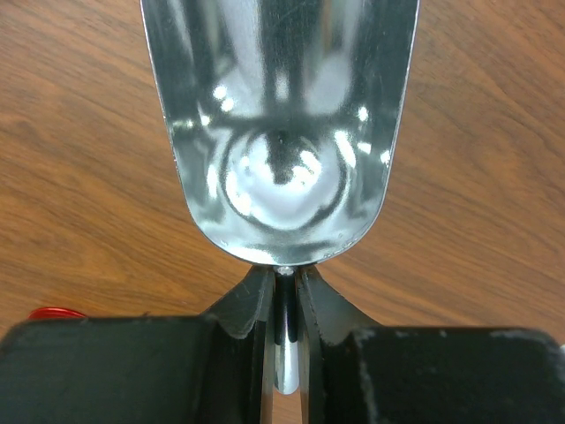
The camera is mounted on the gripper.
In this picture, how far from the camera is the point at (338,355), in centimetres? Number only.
4.4
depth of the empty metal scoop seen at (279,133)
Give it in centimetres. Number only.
10.5
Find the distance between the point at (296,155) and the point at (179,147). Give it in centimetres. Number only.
3.5
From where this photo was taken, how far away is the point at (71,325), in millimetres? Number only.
34
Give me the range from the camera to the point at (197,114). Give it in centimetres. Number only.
10.3
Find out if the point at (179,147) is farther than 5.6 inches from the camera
no
